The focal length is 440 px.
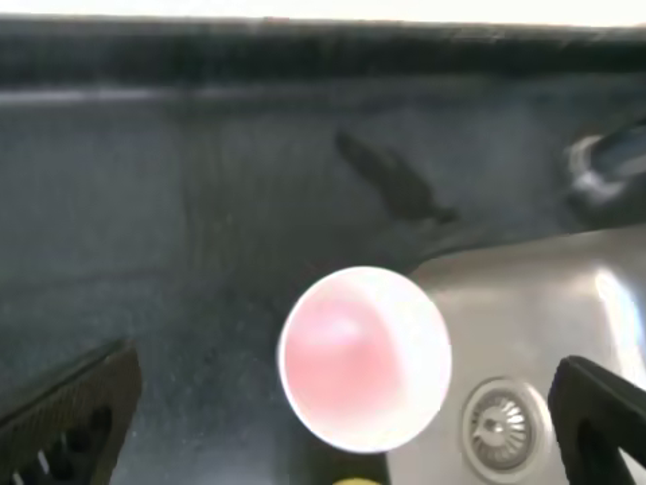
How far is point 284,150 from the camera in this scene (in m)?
0.30

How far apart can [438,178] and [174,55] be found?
0.20 m

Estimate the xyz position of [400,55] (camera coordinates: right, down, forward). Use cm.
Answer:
(5.6, -13.4, 31.3)

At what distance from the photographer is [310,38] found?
0.28m

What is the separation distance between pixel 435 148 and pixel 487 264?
0.320ft

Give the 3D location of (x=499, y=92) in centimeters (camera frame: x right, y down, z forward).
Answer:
(15.2, -12.9, 37.3)

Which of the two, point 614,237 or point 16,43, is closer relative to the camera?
point 16,43

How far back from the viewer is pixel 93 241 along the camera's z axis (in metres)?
0.25

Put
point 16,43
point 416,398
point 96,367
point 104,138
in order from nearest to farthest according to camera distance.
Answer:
point 96,367 → point 416,398 → point 16,43 → point 104,138

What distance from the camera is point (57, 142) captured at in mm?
259

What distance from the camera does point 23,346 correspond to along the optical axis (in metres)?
0.23

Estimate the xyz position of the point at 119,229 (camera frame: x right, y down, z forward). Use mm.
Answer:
(-121, -8, 258)

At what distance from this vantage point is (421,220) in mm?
319

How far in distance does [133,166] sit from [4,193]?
0.231 feet

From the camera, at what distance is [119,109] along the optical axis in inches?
10.81

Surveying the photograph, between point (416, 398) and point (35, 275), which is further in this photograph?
point (35, 275)

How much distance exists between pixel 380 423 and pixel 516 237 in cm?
20.8

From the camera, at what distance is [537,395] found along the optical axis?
30.9 cm

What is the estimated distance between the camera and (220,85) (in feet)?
0.95

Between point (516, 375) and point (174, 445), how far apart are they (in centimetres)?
23.1

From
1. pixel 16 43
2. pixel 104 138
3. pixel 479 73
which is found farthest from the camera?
pixel 479 73

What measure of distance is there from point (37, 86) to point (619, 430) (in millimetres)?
309

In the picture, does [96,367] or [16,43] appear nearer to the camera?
[96,367]
